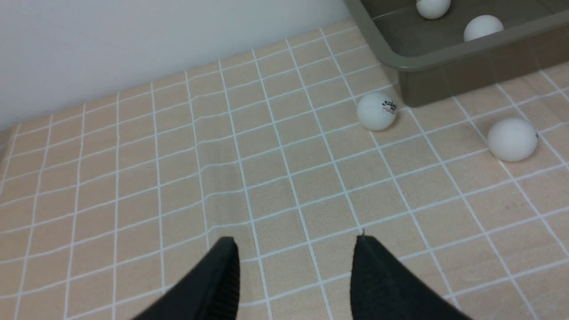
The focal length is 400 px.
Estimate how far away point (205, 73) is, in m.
0.530
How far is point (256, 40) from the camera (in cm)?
54.3
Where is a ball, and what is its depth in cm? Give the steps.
Location: (512, 134)
Edge pixels: (512, 118), (512, 161)
Apparent span = 161 - 118 = 43 px
Real span: about 3.9 cm
Distance = focal length * real span / apparent span = 400 * 3.9 / 43 = 36.3 cm
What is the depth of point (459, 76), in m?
0.388
